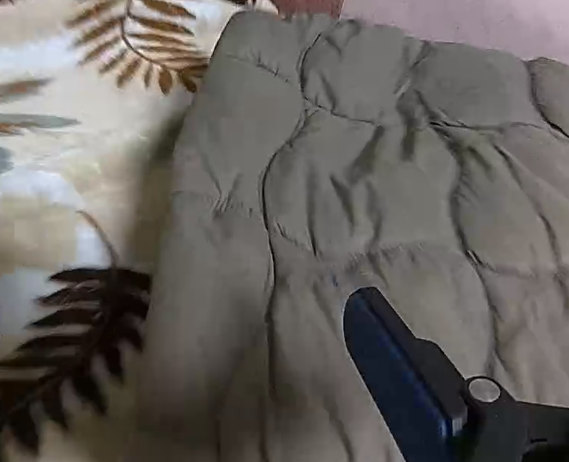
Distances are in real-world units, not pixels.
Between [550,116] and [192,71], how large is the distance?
0.856ft

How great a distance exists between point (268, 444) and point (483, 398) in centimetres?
7.4

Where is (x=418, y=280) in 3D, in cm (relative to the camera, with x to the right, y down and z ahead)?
(5.3, 2.0, 17.9)

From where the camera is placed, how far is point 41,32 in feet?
1.00

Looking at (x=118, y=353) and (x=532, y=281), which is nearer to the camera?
(x=532, y=281)

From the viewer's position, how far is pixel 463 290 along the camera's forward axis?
181mm

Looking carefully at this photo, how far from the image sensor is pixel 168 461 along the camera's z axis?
0.13 meters

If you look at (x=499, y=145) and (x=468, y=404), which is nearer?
(x=468, y=404)

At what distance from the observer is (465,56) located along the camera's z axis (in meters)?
0.28

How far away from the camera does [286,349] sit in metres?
0.15

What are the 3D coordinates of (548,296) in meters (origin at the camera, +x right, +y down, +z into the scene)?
(0.119, 0.032, 0.184)

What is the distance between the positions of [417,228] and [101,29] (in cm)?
28.8

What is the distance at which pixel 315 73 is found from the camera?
0.810 feet

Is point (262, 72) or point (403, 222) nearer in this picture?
point (403, 222)

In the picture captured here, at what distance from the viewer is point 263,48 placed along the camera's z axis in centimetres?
25.8

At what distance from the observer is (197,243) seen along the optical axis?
0.593ft

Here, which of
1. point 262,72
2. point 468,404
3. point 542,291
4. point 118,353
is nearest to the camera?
point 468,404

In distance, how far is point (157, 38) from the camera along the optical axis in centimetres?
34.7

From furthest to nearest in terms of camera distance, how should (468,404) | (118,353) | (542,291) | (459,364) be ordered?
(118,353) → (542,291) → (459,364) → (468,404)

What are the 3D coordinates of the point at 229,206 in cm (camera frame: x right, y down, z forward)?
(-2.2, -1.0, 19.0)

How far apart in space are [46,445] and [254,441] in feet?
0.36

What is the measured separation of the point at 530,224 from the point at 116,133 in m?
0.25

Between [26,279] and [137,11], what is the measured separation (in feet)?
0.81
